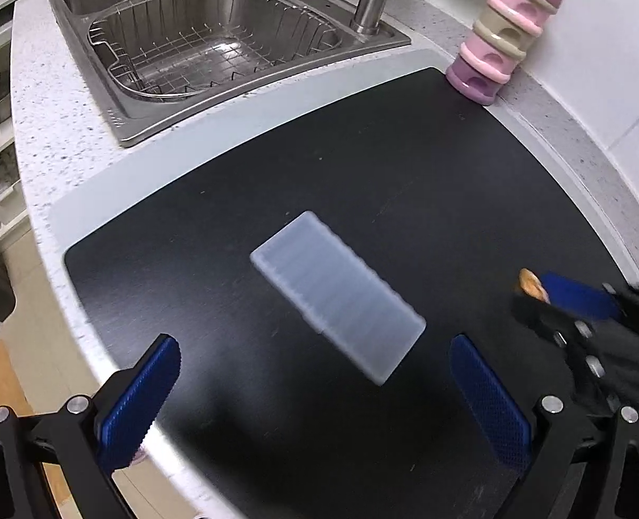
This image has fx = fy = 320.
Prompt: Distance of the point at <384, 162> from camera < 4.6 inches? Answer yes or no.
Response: no

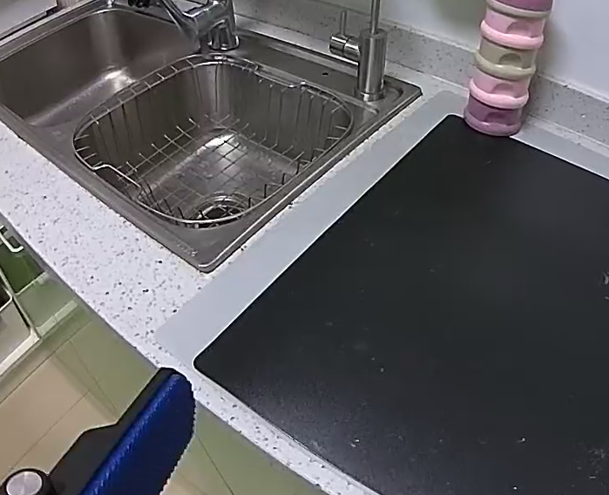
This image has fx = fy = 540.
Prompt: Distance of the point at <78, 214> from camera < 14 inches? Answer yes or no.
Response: no

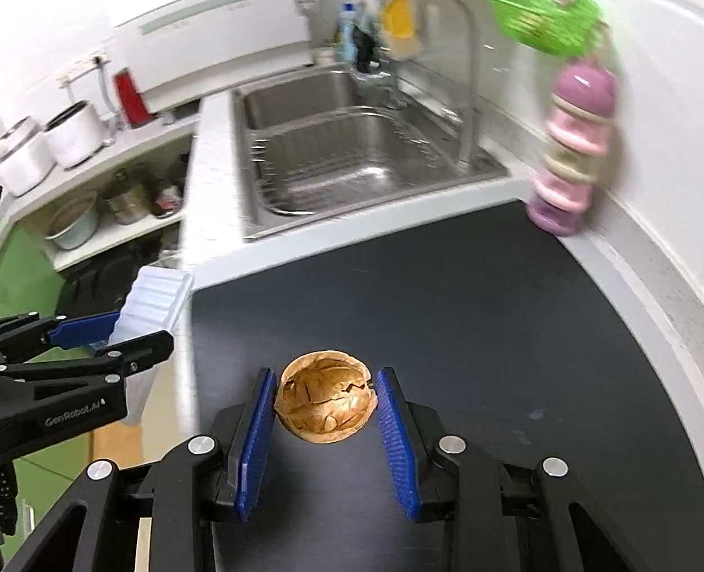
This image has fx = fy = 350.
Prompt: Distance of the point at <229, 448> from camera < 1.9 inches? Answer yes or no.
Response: no

